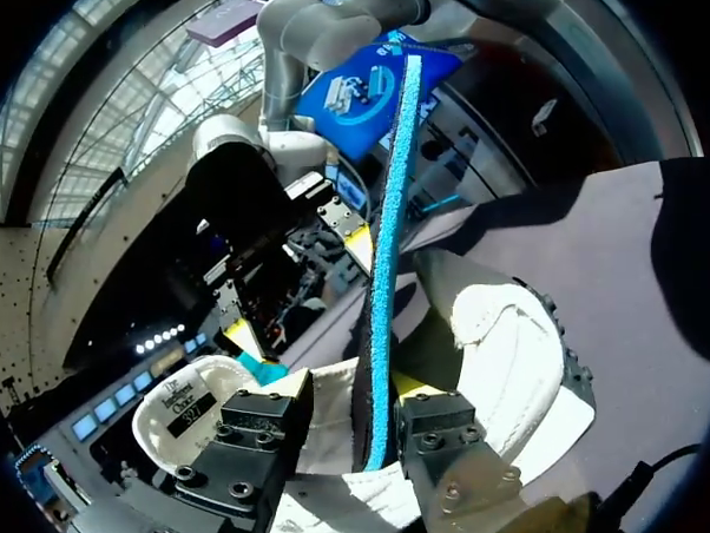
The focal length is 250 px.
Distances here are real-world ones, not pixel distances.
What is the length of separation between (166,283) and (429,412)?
19.457 feet

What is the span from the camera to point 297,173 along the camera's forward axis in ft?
1.09

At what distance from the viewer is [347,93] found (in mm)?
1324

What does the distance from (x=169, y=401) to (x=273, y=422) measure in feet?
0.27

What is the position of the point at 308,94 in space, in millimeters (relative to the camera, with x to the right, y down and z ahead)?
(-303, -1155, 1369)

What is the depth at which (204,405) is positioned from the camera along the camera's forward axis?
107 mm

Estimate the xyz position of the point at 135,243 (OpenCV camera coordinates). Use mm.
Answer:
(-4698, -553, 3789)

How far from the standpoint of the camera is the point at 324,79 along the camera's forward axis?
1.30m

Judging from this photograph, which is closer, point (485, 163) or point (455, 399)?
point (455, 399)

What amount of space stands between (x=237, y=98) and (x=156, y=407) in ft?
18.96

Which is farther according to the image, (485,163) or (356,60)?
(485,163)

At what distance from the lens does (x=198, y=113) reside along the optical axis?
3.62m

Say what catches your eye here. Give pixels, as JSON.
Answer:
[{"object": "insole", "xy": [387, 223]}]

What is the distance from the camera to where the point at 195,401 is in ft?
0.34

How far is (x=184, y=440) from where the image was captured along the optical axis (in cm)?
8.9

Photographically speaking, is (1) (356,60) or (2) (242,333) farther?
(1) (356,60)

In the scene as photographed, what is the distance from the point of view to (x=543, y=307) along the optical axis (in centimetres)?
8.8

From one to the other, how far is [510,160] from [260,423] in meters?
1.96
